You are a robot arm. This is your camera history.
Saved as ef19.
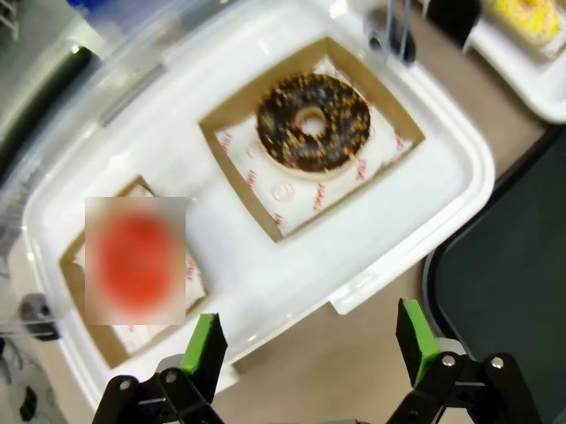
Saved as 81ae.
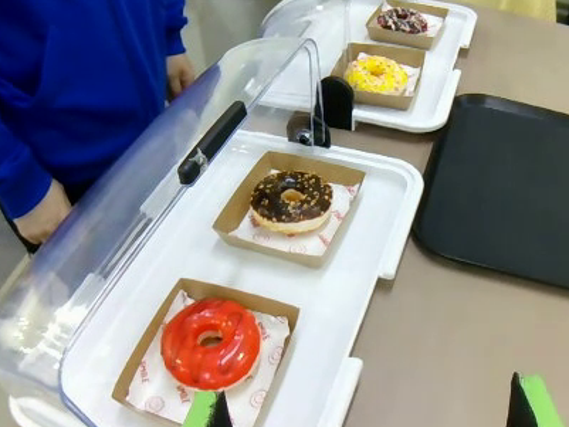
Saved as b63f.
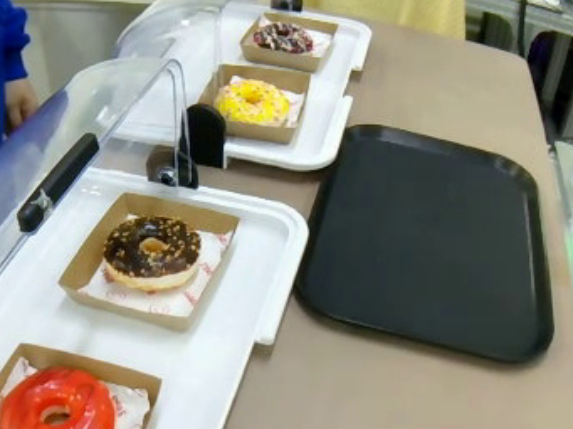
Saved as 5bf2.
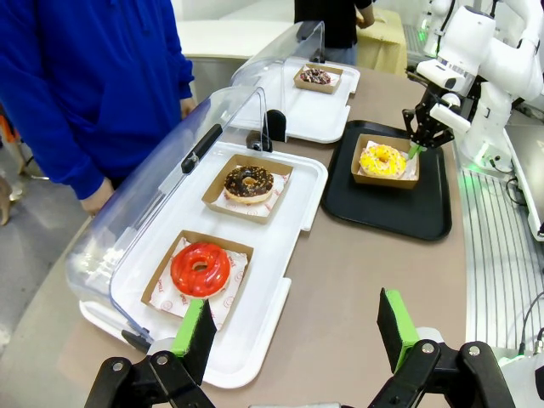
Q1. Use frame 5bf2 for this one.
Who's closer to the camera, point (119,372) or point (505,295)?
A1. point (119,372)

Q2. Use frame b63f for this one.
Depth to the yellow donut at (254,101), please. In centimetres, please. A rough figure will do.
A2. 79 cm

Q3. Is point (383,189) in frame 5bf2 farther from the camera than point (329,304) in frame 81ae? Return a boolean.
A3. true

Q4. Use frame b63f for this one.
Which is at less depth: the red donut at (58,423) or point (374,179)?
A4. the red donut at (58,423)

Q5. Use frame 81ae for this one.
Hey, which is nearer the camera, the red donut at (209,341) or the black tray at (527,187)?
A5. the red donut

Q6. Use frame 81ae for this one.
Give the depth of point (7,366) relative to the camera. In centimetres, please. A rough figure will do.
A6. 31 cm

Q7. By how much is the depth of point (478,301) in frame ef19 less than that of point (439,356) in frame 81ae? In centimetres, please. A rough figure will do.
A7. 23 cm

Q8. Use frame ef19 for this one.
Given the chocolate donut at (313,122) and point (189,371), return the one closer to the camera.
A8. point (189,371)

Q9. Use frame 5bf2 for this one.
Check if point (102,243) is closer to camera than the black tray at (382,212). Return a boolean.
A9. true

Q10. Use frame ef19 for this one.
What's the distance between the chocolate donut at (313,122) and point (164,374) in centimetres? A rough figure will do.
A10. 22 cm

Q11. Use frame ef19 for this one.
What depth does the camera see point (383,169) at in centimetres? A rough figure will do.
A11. 25 cm

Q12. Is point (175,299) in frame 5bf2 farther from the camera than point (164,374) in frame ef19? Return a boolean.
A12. true

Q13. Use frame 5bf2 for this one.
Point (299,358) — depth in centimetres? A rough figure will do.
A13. 39 cm

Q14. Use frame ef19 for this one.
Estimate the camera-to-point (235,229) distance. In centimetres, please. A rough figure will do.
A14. 28 cm

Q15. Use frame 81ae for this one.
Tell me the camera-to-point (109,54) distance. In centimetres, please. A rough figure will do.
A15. 68 cm

